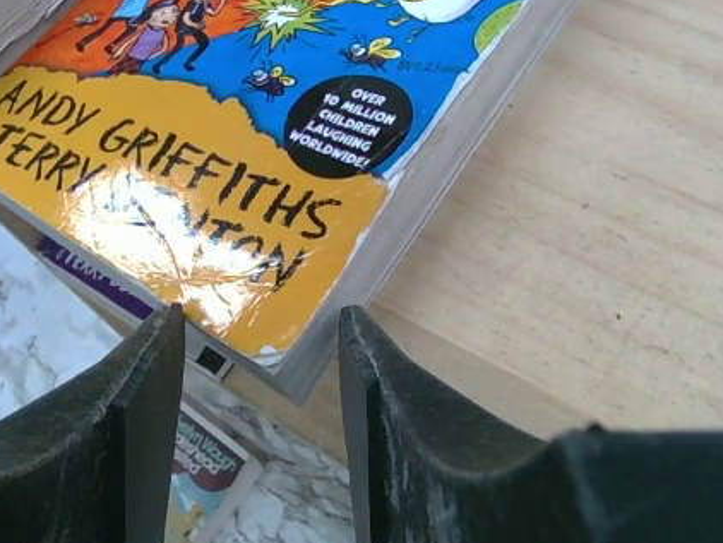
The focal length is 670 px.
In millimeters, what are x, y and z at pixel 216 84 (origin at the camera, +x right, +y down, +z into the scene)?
(-37, -48, 168)

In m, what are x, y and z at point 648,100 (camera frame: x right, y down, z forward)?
(0.076, -0.046, 0.184)

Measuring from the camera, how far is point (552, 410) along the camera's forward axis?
0.496ft

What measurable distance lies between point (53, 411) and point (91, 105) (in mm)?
113

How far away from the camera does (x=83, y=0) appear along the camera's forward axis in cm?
19.7

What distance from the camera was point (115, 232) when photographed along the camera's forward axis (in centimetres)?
15.1

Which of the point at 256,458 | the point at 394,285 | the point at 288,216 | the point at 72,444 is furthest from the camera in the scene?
the point at 256,458

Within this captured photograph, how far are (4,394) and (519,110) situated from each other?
0.61m

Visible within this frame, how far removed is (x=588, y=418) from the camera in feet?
0.49

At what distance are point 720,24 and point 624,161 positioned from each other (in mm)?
55

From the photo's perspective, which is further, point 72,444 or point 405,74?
point 405,74

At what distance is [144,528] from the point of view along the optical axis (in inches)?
3.72

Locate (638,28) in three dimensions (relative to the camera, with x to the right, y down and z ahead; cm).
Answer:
(7.9, -7.0, 19.5)

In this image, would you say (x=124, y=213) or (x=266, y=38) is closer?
(x=124, y=213)

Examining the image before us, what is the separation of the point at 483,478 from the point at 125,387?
6.4cm

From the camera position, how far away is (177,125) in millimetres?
164

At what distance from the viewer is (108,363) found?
0.10 meters

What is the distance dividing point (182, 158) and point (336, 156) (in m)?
0.04

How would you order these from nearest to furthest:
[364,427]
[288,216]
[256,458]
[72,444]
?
[72,444] → [364,427] → [288,216] → [256,458]

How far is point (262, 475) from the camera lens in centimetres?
57.5

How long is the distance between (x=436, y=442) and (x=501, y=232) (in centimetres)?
10.4

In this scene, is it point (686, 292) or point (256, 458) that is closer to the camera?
point (686, 292)

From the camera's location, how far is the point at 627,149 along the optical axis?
178mm
